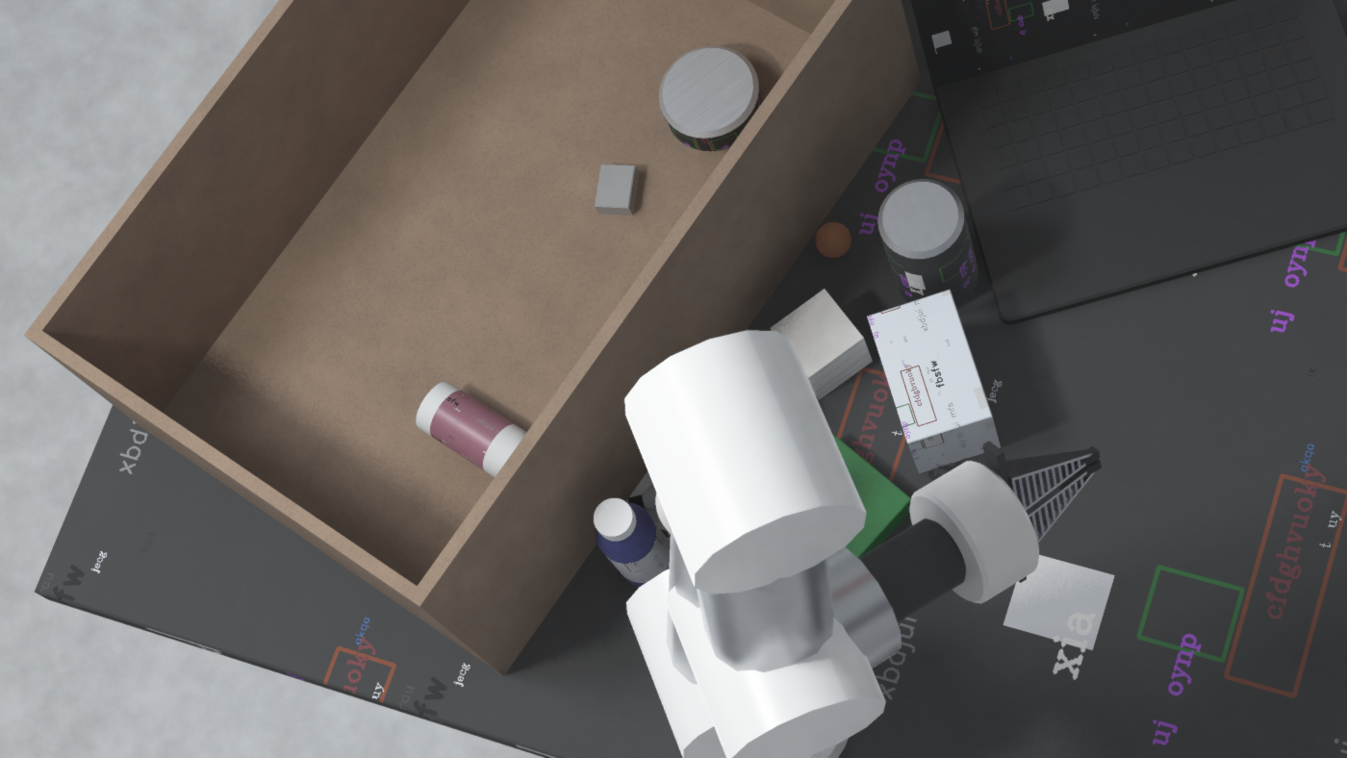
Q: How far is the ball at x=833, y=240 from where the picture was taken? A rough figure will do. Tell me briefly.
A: I'd estimate 2.0 m.
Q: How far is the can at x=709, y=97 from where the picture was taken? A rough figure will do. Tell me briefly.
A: I'd estimate 2.0 m.
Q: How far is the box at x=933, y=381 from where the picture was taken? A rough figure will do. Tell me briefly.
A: I'd estimate 1.9 m.
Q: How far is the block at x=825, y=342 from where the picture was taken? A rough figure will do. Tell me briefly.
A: I'd estimate 1.9 m.
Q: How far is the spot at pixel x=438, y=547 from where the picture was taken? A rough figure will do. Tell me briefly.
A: I'd estimate 2.0 m.
